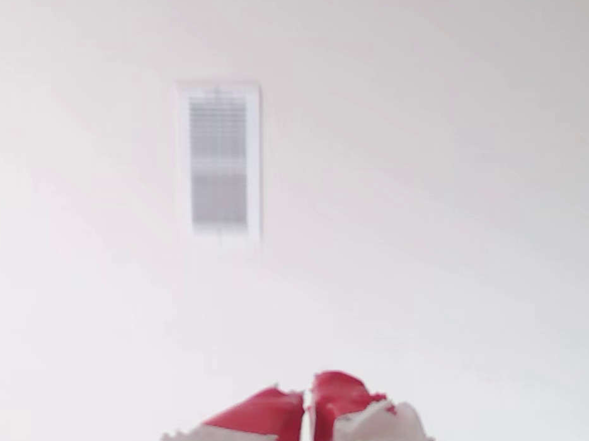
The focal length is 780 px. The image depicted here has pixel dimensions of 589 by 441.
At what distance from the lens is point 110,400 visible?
1521 mm

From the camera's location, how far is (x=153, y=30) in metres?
1.309

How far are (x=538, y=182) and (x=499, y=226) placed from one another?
0.361ft

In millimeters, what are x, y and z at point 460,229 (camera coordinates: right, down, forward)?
(298, 16, 1371)

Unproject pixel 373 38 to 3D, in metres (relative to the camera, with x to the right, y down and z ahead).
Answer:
(0.137, -0.312, 1.288)

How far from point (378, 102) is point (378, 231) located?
0.232 metres

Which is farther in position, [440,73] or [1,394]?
[1,394]

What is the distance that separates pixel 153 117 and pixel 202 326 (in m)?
0.405

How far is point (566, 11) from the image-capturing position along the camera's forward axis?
124.5 centimetres

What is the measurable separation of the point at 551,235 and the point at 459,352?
0.285 m

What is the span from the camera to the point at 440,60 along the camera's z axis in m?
1.291

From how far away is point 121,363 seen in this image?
149.4cm

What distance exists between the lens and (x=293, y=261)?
1.409 m

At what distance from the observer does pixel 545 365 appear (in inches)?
56.50

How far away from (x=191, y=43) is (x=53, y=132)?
307mm

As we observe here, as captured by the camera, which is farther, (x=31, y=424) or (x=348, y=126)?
(x=31, y=424)

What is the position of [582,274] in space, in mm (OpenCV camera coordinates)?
(549, 99, 1379)

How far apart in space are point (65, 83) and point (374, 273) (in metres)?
0.658

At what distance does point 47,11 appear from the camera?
1.310m

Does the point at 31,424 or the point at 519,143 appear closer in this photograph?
the point at 519,143

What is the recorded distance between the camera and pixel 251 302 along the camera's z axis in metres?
1.438
